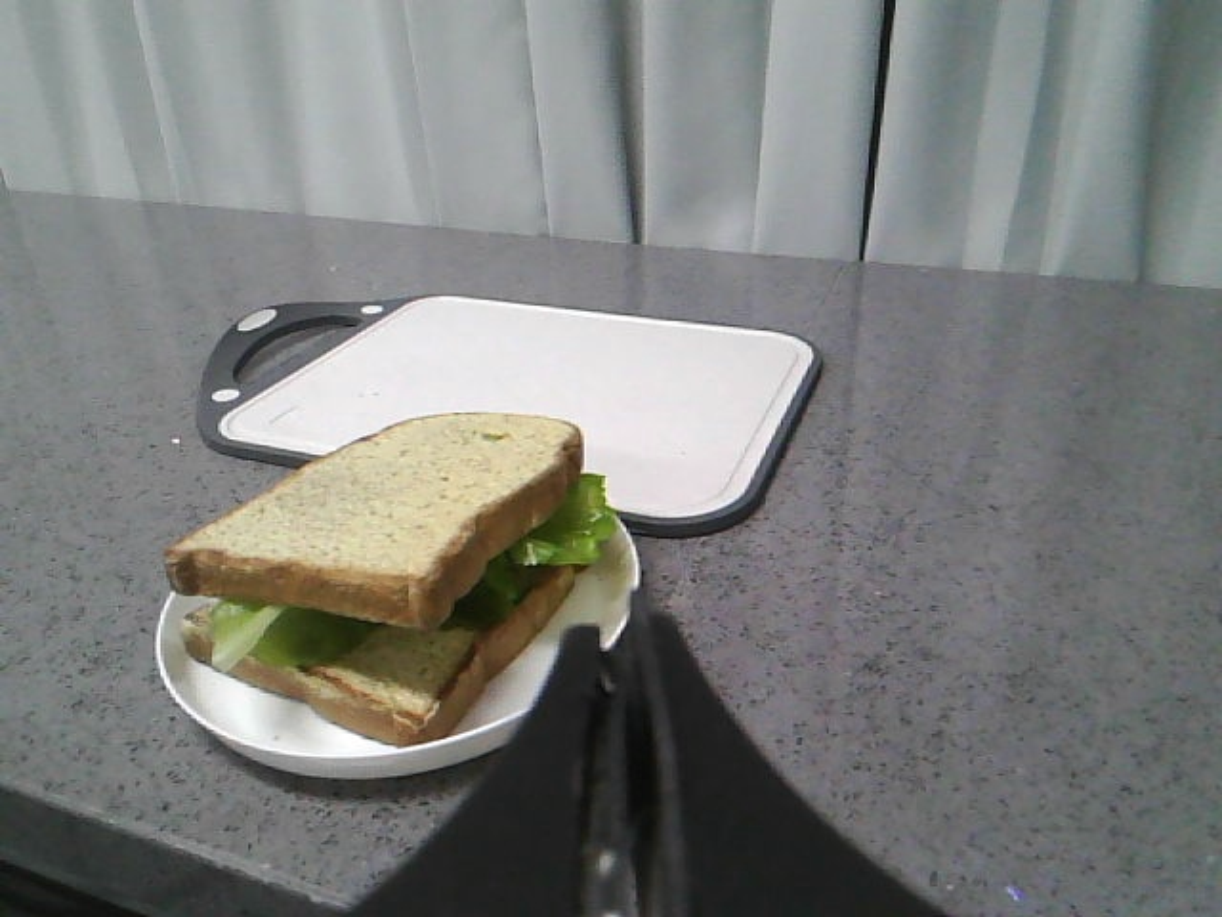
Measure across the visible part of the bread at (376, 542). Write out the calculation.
True span ~ 13.2 cm
Edge pixels: (251, 599), (580, 451)
Span in pixels = sqrt((580 - 251)**2 + (599 - 451)**2) = 361 px
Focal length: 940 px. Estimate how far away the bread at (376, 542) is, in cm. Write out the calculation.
Distance = focal length * true span / span in pixels = 940 * 13.2 / 361 = 34.4 cm
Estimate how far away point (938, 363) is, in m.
0.59
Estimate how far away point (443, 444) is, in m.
0.39
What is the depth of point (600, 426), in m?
0.52
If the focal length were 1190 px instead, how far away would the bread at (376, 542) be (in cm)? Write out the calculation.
Distance = focal length * true span / span in pixels = 1190 * 13.2 / 361 = 43.5 cm
